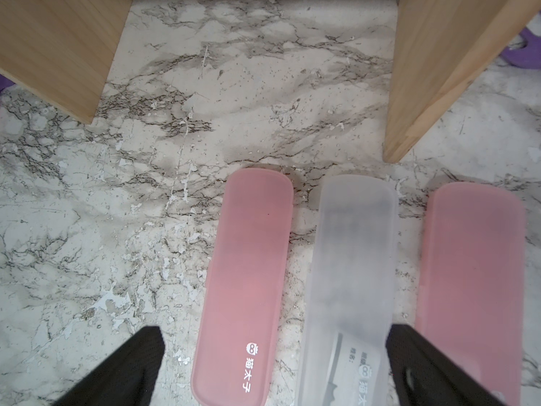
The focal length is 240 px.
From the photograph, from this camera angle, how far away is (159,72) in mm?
327

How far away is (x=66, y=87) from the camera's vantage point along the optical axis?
288mm

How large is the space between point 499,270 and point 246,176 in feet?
0.811

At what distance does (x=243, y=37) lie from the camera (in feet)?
1.046

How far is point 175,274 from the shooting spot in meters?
0.267

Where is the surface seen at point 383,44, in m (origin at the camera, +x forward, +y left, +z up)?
(0.289, -0.134, 0.174)

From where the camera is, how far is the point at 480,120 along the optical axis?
25.5 cm

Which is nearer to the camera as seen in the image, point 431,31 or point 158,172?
point 431,31

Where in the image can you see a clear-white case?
(351, 258)

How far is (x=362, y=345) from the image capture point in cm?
21.8

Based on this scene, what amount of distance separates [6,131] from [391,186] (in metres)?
0.510

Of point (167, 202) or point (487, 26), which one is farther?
point (167, 202)

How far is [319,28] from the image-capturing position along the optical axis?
0.306m

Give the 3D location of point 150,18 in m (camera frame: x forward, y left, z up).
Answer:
(0.348, 0.173, 0.247)

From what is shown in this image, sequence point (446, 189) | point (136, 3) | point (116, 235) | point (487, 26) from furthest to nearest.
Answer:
point (136, 3), point (116, 235), point (446, 189), point (487, 26)

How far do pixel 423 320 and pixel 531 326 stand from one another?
9.2 centimetres

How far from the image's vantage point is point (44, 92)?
26.7 cm

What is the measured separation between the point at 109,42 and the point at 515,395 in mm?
562
